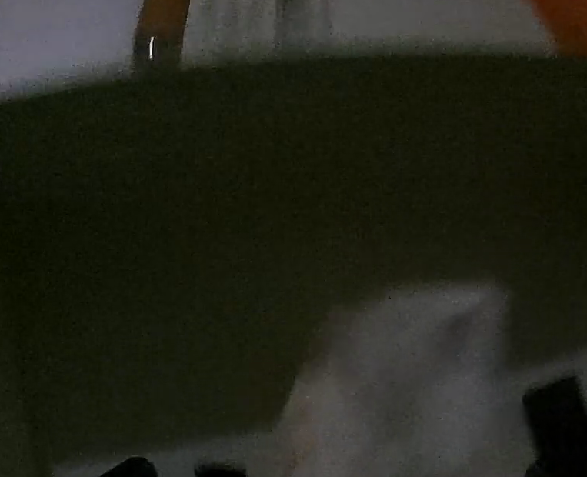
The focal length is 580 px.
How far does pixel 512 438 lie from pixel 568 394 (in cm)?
5.1

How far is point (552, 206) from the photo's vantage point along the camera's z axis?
1.228 feet

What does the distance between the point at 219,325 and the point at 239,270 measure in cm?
3.4

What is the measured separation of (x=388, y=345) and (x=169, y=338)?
0.402 feet

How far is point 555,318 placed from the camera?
1.118 ft

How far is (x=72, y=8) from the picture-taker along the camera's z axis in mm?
404

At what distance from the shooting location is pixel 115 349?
11.71 inches

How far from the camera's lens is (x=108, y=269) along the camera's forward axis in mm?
313

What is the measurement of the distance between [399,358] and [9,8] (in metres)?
0.399

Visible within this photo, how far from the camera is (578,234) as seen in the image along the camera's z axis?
37.0 cm

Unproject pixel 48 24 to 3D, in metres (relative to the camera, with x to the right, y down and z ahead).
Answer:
(-0.188, -0.171, 0.395)

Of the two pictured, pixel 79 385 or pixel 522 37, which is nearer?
pixel 79 385

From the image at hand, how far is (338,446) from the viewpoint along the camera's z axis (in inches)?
11.48

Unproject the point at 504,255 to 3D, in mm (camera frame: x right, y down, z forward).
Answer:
(134, 8, 353)

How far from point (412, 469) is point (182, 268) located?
0.556 ft

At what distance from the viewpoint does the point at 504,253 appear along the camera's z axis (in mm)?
353

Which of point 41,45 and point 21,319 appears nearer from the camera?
point 21,319

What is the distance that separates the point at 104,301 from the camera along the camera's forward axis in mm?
306

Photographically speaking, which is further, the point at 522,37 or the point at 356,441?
the point at 522,37

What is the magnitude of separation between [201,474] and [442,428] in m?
0.136

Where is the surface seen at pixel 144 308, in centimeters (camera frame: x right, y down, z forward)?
(-8.2, 3.7, 30.8)
